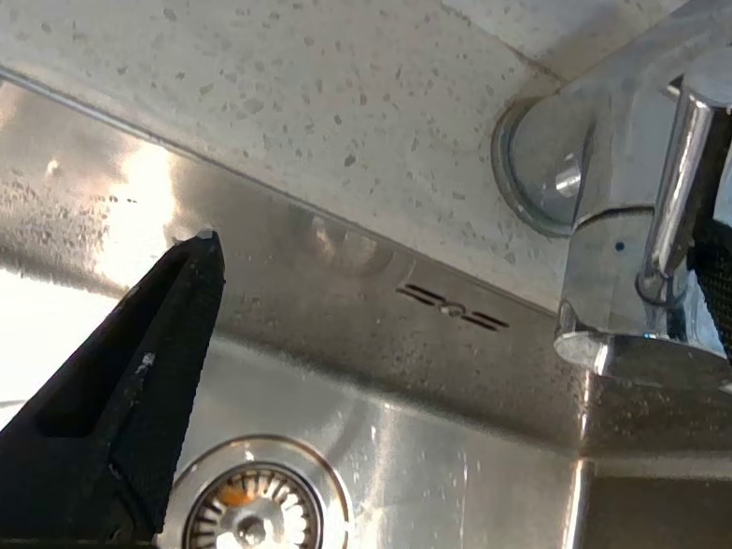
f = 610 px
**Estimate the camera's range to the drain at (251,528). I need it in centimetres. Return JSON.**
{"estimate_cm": 38.1}

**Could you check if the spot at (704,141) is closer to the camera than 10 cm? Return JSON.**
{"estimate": true}

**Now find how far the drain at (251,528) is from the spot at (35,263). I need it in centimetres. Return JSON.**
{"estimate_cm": 20.1}

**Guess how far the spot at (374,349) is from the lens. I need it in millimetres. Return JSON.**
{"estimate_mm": 333}

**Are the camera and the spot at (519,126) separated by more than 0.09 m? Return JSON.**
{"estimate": true}

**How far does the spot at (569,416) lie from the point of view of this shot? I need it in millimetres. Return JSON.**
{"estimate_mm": 373}

